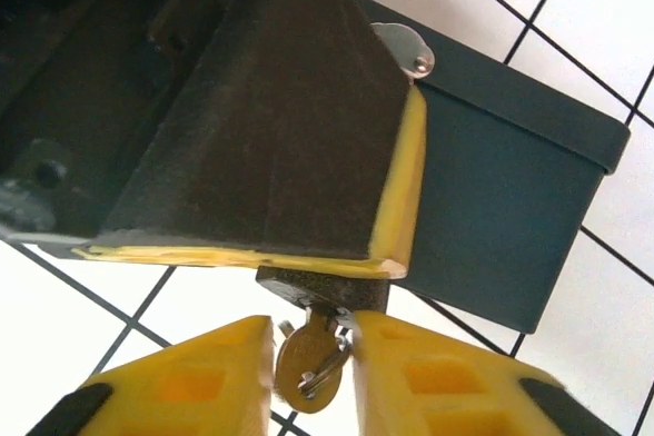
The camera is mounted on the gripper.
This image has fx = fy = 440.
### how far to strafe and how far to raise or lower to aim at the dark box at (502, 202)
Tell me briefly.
Just 6.0 cm right and 0.4 cm up.

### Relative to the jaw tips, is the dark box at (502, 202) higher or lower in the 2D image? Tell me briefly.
The dark box at (502, 202) is higher in the 2D image.

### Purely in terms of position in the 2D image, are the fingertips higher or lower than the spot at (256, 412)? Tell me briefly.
The fingertips are higher in the 2D image.

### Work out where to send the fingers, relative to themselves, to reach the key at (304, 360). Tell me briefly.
0.1 cm left, 0.1 cm down and 0.5 cm back to reach the key at (304, 360).

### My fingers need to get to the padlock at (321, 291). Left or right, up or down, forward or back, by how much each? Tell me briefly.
It needs 0.2 cm right, 1.2 cm up and 0.0 cm back.

